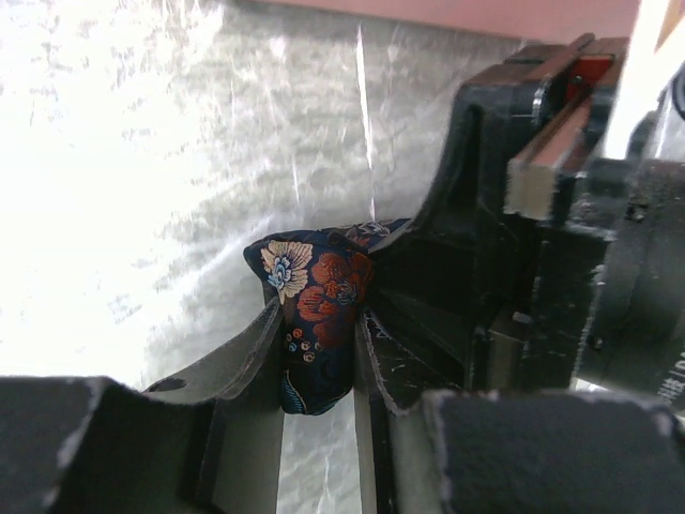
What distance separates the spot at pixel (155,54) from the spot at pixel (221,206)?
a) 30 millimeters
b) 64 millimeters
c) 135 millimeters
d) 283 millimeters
b)
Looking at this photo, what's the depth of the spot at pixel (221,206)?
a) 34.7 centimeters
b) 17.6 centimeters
b)
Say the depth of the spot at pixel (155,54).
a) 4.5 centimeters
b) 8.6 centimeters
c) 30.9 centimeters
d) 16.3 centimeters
d)
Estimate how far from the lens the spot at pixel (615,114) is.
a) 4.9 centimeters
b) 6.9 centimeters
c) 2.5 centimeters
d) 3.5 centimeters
b)
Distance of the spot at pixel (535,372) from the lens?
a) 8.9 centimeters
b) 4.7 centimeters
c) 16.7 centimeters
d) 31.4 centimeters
a)
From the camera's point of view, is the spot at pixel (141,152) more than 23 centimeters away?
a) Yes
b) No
b)
